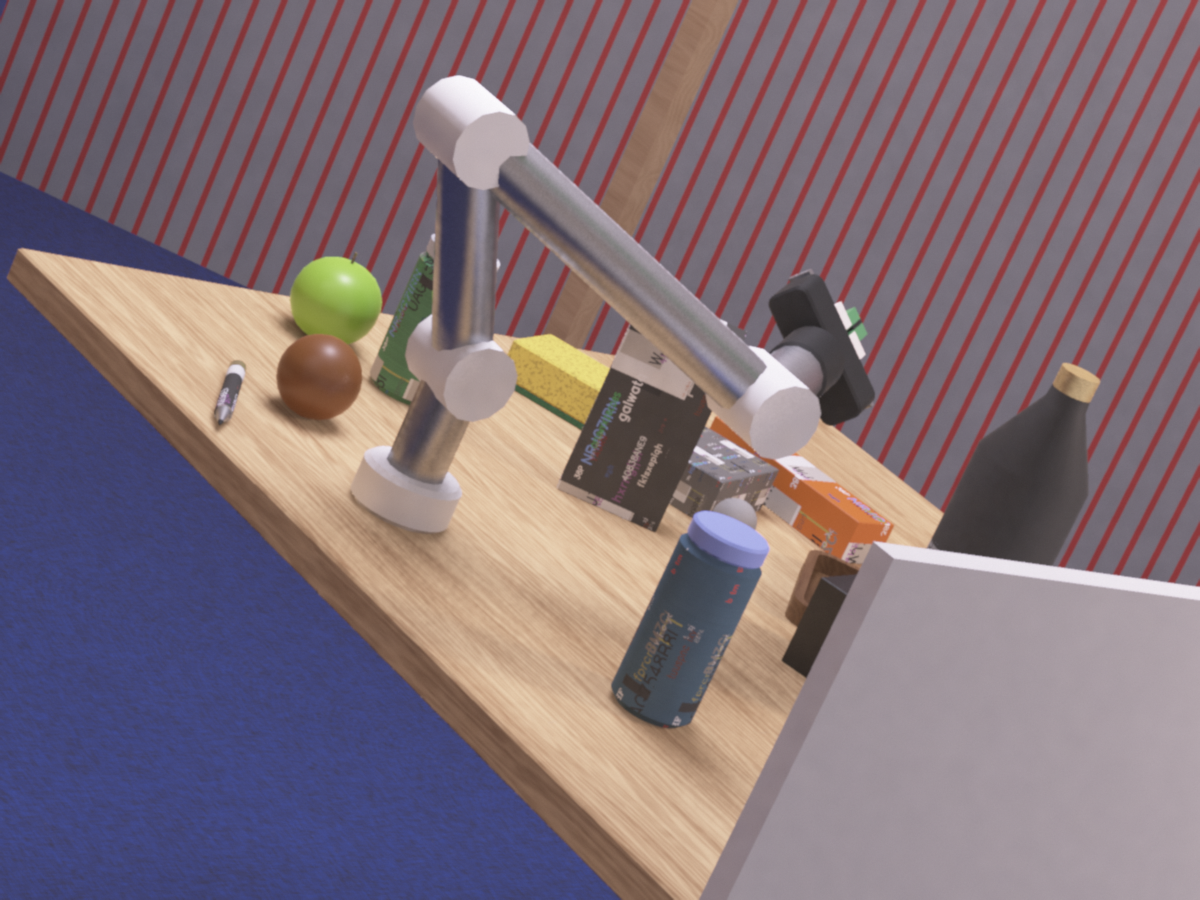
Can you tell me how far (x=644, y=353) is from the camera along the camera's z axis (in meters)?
2.735

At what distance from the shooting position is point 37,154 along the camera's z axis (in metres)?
5.419

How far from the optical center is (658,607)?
7.774 feet

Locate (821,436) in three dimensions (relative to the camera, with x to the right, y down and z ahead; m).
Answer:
(0.209, -0.013, 3.248)

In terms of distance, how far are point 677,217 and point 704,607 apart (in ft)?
9.758

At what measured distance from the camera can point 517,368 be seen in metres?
2.965

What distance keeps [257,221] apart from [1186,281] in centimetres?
143.6

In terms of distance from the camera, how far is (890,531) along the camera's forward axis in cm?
293.4

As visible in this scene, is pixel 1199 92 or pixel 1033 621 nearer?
pixel 1033 621

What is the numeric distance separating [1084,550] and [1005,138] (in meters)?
0.653

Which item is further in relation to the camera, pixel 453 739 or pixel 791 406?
pixel 453 739

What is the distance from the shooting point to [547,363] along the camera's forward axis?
2.952 meters

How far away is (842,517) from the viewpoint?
290.9 centimetres

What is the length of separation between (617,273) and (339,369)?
0.289m

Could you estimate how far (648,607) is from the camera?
7.819ft

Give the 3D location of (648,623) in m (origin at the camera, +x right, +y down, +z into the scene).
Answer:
(0.033, 0.119, 2.376)

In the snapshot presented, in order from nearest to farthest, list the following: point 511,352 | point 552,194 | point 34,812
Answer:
point 552,194 < point 511,352 < point 34,812

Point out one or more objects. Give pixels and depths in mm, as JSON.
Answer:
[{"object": "jar", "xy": [690, 620], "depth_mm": 2357}, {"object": "marker", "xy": [230, 391], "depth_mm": 2612}]
